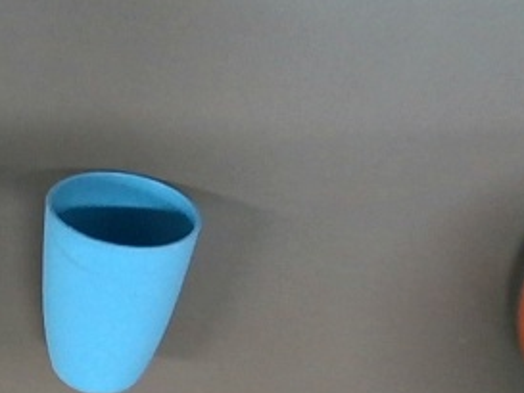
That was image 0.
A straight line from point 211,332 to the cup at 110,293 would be 10 cm long.
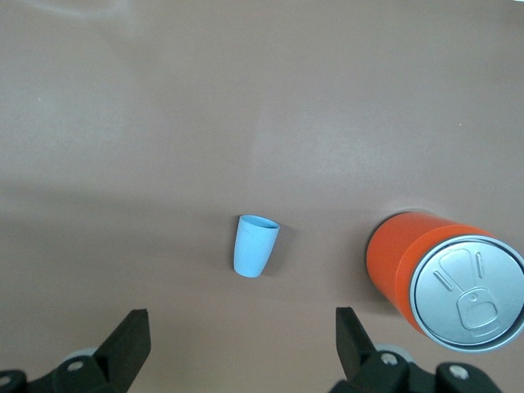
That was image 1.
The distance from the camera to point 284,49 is 61 cm.
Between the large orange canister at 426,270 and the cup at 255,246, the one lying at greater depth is the cup.
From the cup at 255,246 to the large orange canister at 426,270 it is 29 cm.
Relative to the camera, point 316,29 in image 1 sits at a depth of 60 cm.
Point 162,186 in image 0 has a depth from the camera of 39 cm.
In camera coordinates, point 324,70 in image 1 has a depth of 61 cm.
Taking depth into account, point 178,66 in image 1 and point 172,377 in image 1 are 66 cm apart.
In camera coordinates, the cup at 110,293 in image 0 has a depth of 35 cm.
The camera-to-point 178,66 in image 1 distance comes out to 63 cm.
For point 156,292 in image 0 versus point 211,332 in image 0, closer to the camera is point 156,292 in image 0.
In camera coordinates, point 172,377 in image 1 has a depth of 69 cm.
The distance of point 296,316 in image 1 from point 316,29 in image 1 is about 57 cm.
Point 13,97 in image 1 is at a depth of 66 cm.
